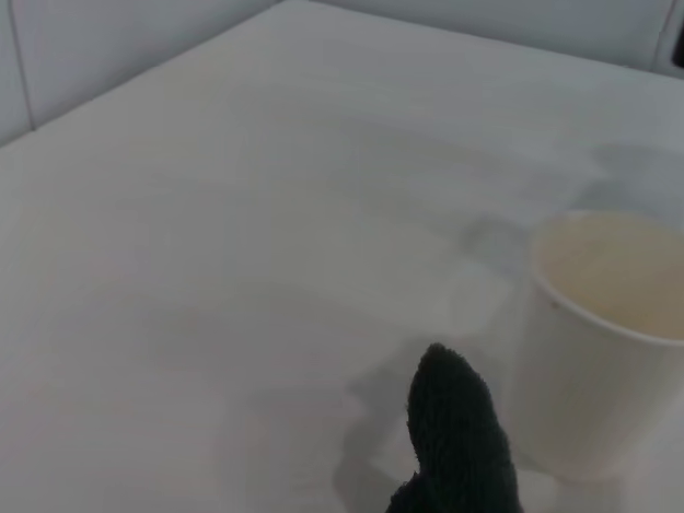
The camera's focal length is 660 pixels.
i need the depth for the cup located at (x=605, y=348)
Approximately 8.0 inches.
Find how much deeper the spot at pixel (x=271, y=259) is than the spot at pixel (x=342, y=430) in this image.
The spot at pixel (x=271, y=259) is farther by 3.3 inches.
Compare the spot at pixel (x=274, y=254) with the spot at pixel (x=646, y=136): which one is closer to the camera?
The closer one is the spot at pixel (x=274, y=254).
Check whether the distance from the camera to the spot at pixel (x=474, y=353) is below 7.2 inches. Yes or no?
no
Give me the depth of the spot at pixel (x=34, y=135).
Depth: 16.7 inches.
Not the pixel distance, the real one: how far is the spot at pixel (x=646, y=136) from the cup located at (x=605, y=348)?
It's about 14.9 inches.
What's the depth to the spot at pixel (x=517, y=400)?
9.8 inches or so.
How far do you reckon the spot at pixel (x=342, y=430) is from the spot at pixel (x=474, y=353)?
It's about 3.1 inches.
